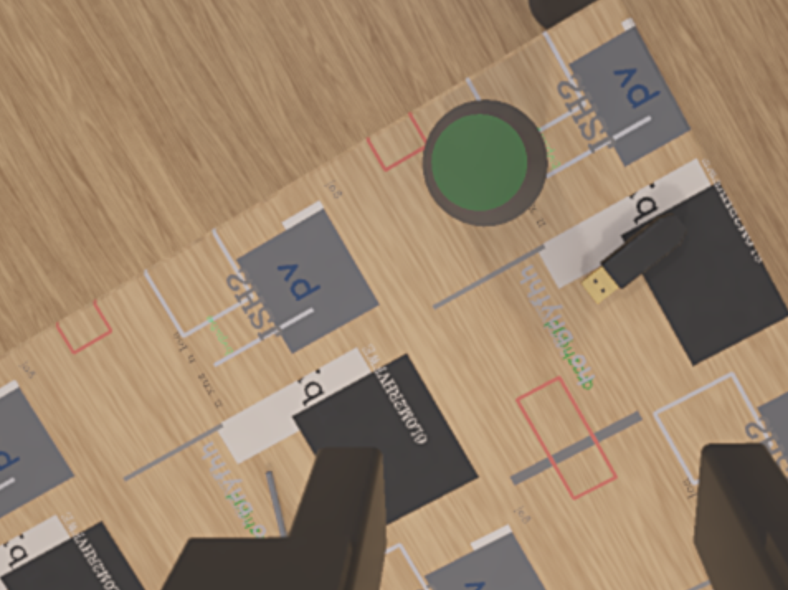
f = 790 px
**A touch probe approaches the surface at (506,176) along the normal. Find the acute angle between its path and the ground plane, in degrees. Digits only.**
90

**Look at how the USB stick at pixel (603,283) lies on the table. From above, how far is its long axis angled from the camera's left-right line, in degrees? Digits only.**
40

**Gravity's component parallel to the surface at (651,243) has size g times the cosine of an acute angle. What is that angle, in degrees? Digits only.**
90

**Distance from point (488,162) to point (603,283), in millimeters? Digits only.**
119

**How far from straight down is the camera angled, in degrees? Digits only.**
13

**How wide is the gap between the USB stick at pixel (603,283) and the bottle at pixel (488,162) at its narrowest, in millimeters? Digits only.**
41

